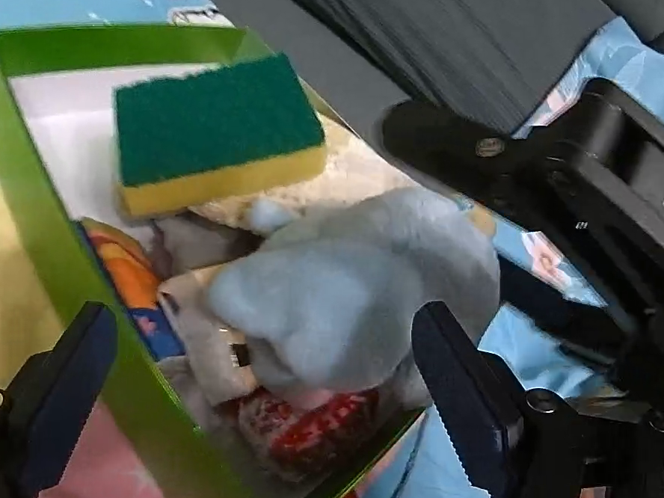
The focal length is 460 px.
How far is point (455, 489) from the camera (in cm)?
22.3
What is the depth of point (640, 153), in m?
0.065
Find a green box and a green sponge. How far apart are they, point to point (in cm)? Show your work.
Green box: at (177, 452), depth ≈ 13.6 cm
Green sponge: at (239, 128), depth ≈ 20.1 cm
Difference across the image ≈ 11.7 cm
Depth difference = 20.1 - 13.6 = 6.5 cm
Distance = sqrt(difference across the image^2 + depth difference^2) = sqrt(11.7^2 + 6.5^2) = 13.4 cm
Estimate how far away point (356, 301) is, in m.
0.136
